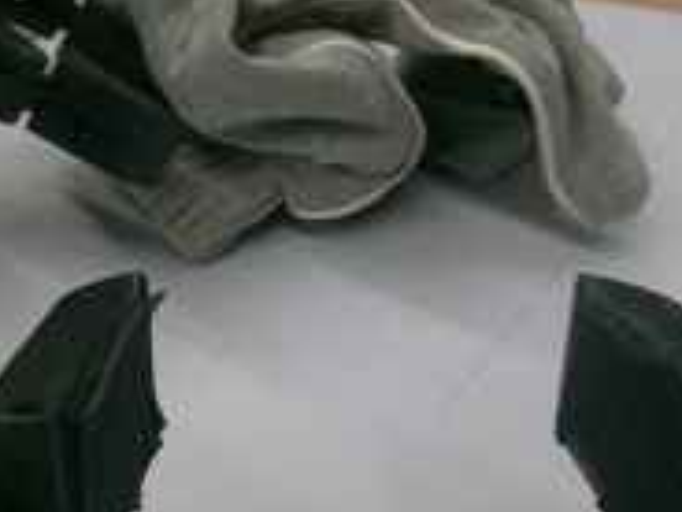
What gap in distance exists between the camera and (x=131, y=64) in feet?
0.89

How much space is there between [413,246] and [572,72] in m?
0.07

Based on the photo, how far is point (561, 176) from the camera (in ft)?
0.75

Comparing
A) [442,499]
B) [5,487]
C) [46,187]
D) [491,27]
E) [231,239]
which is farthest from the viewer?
[46,187]

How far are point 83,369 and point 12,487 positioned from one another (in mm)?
13

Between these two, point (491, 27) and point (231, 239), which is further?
point (231, 239)

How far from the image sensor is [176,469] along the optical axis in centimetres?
19.6

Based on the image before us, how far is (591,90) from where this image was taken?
22.7cm

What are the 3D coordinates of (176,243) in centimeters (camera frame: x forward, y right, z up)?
(25.8, -5.3, 0.4)

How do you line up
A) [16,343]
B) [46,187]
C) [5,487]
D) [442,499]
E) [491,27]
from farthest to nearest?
[46,187] > [16,343] > [491,27] > [442,499] > [5,487]

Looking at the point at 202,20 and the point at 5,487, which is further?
the point at 202,20

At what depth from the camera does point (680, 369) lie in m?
0.08

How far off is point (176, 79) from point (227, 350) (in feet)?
0.26

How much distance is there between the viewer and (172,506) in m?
0.19

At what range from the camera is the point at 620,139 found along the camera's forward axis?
234 mm

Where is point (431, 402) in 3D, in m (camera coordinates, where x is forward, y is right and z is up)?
(0.210, 0.023, -0.038)

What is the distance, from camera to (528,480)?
188mm

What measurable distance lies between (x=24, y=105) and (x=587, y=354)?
0.545 feet

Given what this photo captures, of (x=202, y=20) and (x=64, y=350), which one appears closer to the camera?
(x=64, y=350)

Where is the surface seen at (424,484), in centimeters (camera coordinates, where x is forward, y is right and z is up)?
(18.9, 1.9, -5.4)

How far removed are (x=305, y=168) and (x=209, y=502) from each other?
4.27 inches

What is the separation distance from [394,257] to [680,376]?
182mm

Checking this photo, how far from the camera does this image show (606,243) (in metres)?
0.26
